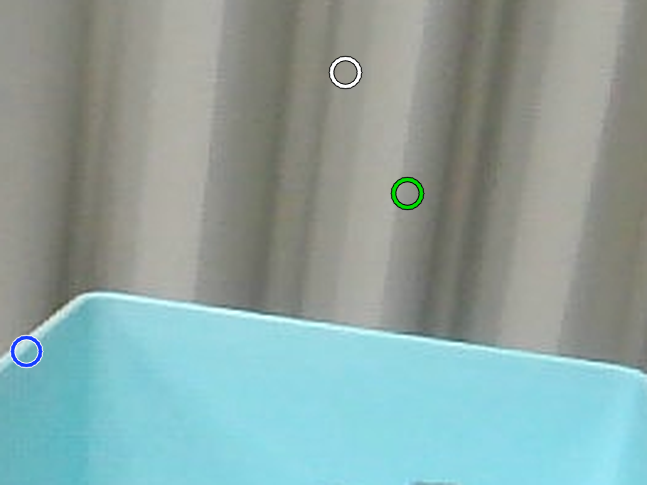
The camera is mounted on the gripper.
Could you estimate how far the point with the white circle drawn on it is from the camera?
67.1 centimeters
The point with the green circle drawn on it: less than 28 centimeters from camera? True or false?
false
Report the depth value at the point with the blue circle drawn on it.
42.0 centimeters
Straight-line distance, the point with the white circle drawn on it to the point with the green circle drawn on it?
7.5 centimeters
